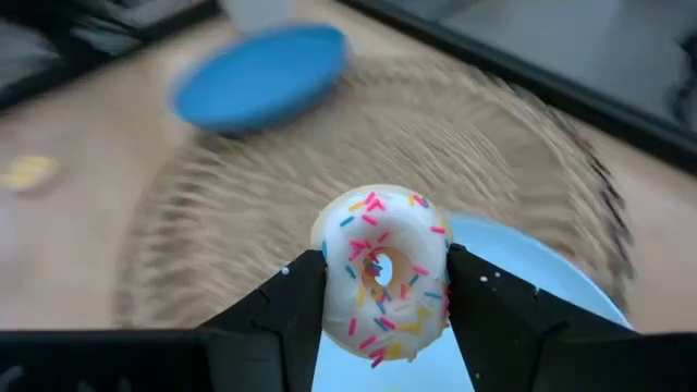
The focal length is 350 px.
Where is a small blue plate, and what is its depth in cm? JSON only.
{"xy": [263, 81], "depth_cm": 40.5}
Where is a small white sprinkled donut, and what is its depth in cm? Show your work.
Position in the image: (383, 321)
Opposite edges: (373, 186), (399, 358)
Size in the image = √((399 - 373)² + (358 - 186)²) = 174 px
Physical size ≈ 4.7 cm
Depth = focal length × physical size / size in the image = 350 × 4.7 / 174 = 9.5 cm
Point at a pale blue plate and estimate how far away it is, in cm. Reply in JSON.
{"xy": [437, 374], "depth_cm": 18.3}
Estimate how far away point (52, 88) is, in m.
0.529
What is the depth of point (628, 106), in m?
0.268
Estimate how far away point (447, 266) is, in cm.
9.8
